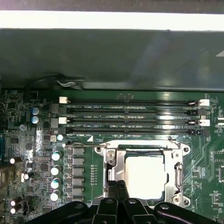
- Could you figure out which of point (12,207) and the case wall at pixel (93,60) is farther away? Use a full sentence.
- Measured from the camera, the farther of point (12,207) and the case wall at pixel (93,60) is point (12,207).
- i need the depth for the thin lever at pixel (85,146)
No need to be exact. Use a full sentence.
- The distance between the lens and the thin lever at pixel (85,146) is 20 cm.
- Tell me if point (82,78) is beyond 10 cm from the camera. Write 1 for yes and 0 for no.
- 1
